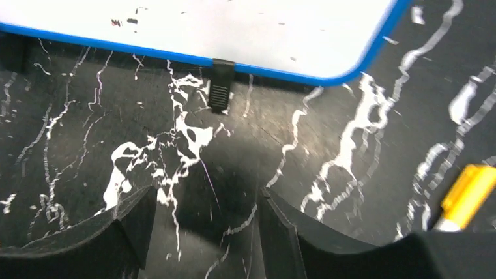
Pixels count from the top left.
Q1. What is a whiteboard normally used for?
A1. Writing or drawing with erasable markers.

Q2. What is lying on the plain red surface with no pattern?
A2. The surface is black with white veins, not plain red.

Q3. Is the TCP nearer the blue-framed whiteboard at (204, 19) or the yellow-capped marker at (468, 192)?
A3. The blue-framed whiteboard.

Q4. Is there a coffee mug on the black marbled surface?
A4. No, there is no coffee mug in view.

